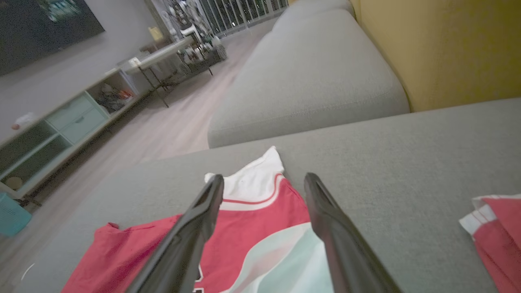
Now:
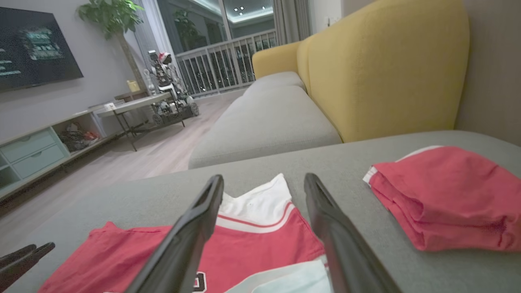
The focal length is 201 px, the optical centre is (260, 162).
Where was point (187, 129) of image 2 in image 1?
[214, 78]
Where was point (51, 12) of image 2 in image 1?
out of view
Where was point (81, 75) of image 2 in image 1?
[102, 30]
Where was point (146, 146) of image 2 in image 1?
[177, 101]
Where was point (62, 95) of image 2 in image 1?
[89, 55]
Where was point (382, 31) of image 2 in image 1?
out of view
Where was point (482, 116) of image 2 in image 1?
out of view
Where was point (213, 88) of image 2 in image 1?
[240, 22]
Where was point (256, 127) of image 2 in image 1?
[285, 84]
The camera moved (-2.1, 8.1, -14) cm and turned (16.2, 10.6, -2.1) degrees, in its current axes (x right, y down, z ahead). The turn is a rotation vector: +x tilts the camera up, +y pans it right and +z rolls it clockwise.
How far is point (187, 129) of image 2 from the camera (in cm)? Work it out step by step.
In image 1: (214, 78)
Lens distortion: small
Without the rotation = (214, 78) rotated by (-16.2, -10.6, 2.1) degrees = (180, 134)
Disparity in x = 180 - 187 = -7 px, too small to triangulate
Depth ≈ 252.6 cm
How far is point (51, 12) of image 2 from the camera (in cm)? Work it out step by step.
In image 1: out of view, so can't triangulate
Depth ≈ 214.9 cm
